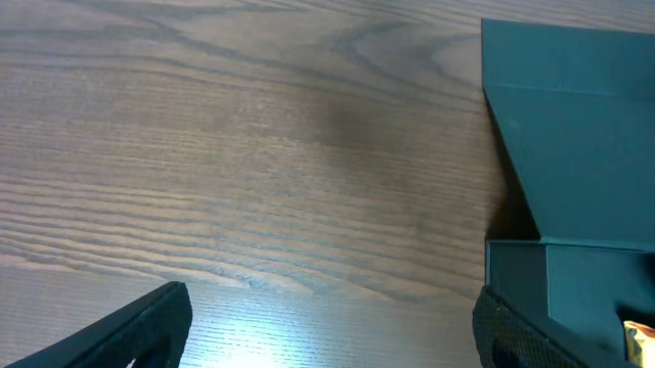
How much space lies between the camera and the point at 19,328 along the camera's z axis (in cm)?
28.9

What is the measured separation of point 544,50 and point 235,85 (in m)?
0.331

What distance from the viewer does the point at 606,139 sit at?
1.016 feet

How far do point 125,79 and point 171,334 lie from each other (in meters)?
0.330

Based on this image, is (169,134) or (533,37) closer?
(169,134)

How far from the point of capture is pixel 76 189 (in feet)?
1.019

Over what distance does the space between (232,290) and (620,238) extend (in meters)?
0.314

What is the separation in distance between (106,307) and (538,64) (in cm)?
48.9

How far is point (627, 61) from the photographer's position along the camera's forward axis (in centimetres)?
35.8

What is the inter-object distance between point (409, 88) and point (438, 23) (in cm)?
8.5

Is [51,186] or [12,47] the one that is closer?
[51,186]

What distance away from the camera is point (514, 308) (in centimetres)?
7.7

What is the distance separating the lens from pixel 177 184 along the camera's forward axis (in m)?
0.316

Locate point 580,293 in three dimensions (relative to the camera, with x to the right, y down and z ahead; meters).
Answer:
(0.240, 0.105, 0.315)

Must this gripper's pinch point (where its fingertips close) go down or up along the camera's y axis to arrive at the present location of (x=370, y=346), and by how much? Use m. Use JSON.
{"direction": "down", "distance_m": 0.113}

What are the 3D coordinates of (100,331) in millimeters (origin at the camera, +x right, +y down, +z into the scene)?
(-45, 29, 64)

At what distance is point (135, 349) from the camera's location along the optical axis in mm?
71

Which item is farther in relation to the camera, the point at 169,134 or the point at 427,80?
the point at 427,80

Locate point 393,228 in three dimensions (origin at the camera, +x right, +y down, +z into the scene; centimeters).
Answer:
(6.0, 4.2, 31.8)

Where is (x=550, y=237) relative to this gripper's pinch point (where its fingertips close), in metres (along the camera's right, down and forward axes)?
(0.160, 0.005, 0.144)

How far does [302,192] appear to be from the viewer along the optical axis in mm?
320

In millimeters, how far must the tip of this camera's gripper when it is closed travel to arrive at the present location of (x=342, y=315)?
225

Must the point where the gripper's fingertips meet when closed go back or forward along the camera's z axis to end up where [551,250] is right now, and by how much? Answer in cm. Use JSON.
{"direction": "forward", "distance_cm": 14.4}

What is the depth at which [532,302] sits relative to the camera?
249mm

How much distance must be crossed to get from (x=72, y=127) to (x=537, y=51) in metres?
0.485
